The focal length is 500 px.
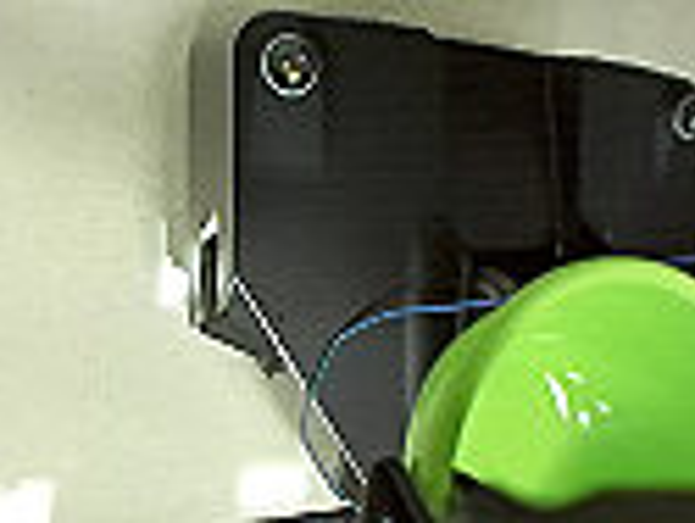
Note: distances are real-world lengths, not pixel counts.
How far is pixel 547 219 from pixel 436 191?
0.191m

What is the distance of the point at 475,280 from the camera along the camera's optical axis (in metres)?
0.501

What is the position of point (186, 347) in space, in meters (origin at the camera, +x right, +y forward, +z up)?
(-0.247, 0.761, -0.132)

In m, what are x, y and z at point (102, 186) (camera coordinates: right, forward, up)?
(-0.340, 0.685, 0.105)

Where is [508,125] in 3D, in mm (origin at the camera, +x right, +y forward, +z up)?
(193, 618, 164)

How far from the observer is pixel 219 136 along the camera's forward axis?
47.4 cm

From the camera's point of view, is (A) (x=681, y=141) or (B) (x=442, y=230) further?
(A) (x=681, y=141)

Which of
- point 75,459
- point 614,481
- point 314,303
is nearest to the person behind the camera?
point 614,481

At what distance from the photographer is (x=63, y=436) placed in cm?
72.1

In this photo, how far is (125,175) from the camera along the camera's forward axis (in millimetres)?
692

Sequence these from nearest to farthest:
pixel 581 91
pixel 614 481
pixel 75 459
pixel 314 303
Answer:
1. pixel 614 481
2. pixel 314 303
3. pixel 581 91
4. pixel 75 459

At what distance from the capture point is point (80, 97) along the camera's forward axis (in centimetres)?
66.0

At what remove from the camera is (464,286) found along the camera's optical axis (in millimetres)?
504

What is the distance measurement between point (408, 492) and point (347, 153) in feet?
1.330

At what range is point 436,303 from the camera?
1.714 ft

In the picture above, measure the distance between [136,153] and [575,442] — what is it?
0.675m

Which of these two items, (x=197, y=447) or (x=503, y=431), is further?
(x=197, y=447)

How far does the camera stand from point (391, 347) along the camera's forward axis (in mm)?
508

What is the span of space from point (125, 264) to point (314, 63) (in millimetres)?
419

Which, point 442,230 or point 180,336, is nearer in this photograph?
point 442,230

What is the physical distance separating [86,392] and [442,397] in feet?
2.360

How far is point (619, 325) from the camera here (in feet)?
0.504

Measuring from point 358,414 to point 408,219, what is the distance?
7.92 inches
